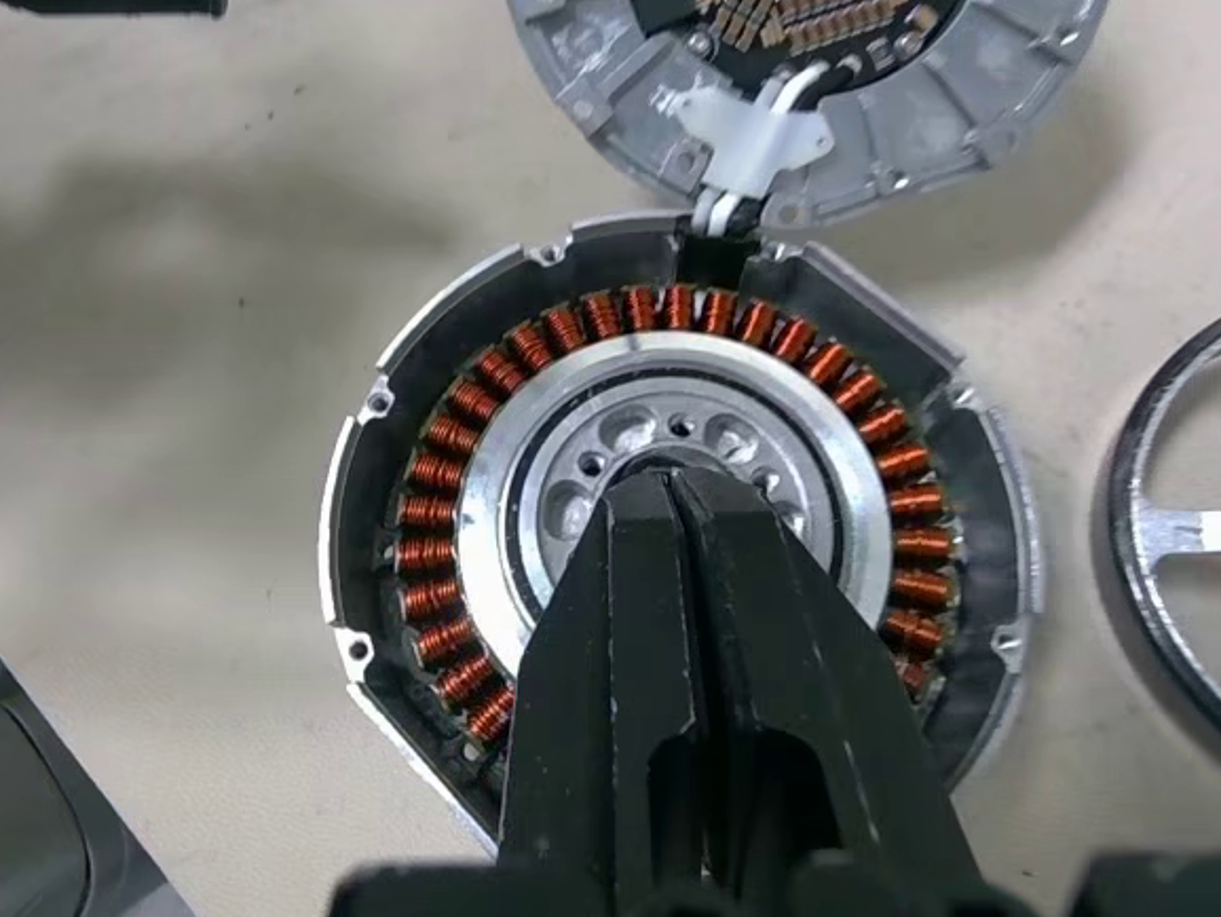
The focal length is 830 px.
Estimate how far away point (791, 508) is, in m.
0.12
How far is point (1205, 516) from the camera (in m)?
0.12
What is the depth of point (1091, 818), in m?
0.13
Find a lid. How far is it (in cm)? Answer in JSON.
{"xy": [801, 62], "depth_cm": 12.7}
